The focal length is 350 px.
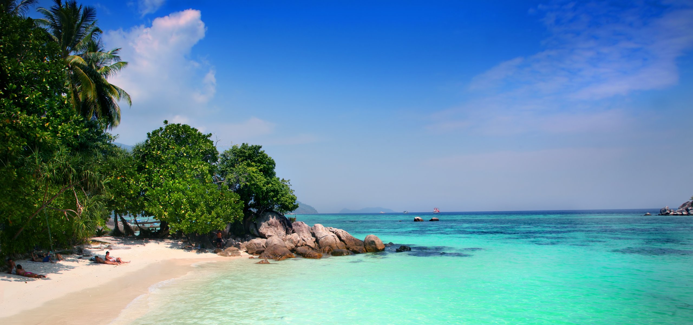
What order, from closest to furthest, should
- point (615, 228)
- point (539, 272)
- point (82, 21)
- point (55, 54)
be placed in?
1. point (55, 54)
2. point (539, 272)
3. point (82, 21)
4. point (615, 228)

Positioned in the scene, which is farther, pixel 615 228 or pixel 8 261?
pixel 615 228

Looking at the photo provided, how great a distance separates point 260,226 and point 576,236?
36.0 metres

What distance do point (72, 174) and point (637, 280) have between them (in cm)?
2729

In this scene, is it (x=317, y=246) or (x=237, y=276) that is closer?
(x=237, y=276)

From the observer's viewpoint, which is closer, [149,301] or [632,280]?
[149,301]

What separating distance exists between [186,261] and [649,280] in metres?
24.9

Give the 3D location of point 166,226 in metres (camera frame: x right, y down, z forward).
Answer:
(-14.27, 5.06, 27.69)

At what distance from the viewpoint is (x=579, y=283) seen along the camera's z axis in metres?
16.9

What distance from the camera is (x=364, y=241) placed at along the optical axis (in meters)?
28.8

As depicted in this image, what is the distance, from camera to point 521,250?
2884 cm

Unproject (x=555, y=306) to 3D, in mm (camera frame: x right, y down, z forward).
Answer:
(7804, 5387, 13086)

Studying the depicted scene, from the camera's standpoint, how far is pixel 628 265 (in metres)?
21.4

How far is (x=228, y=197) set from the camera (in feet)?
82.2

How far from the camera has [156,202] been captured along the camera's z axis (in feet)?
75.2

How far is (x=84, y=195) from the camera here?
1612 centimetres

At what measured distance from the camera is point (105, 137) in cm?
2448

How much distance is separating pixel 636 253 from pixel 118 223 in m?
42.6

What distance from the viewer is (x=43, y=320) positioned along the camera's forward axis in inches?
380

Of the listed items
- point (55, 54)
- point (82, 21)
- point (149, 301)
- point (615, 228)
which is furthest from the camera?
point (615, 228)

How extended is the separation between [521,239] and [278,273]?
2998 cm

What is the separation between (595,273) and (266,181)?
73.2ft

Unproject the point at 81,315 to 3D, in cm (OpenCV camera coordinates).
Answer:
(-779, 449, 1028)
